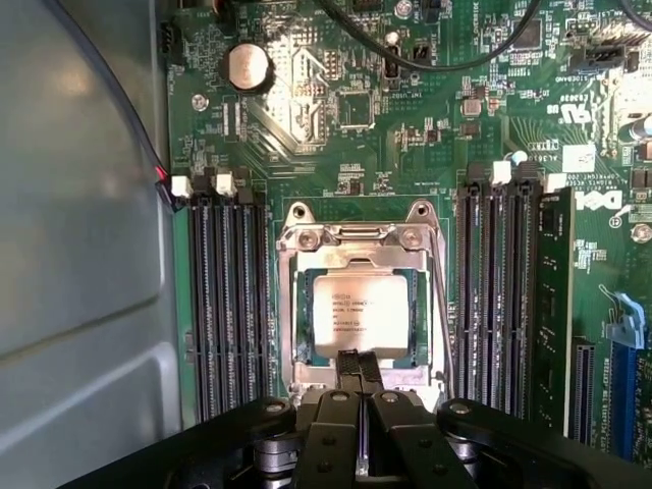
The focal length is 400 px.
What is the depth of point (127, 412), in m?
0.168
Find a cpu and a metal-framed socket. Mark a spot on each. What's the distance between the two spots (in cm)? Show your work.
Cpu: at (359, 313), depth ≈ 18.0 cm
Metal-framed socket: at (296, 245), depth ≈ 18.4 cm
Offset across the image ≈ 4.2 cm
Depth offset = 18.4 − 18.0 = 0.4 cm
Total distance = √(offset across the image² + depth offset²) = √(4.2² + 0.4²) = 4.2 cm
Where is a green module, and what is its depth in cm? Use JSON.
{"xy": [554, 305], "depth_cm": 15.6}
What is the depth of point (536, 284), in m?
0.172
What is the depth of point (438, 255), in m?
0.179
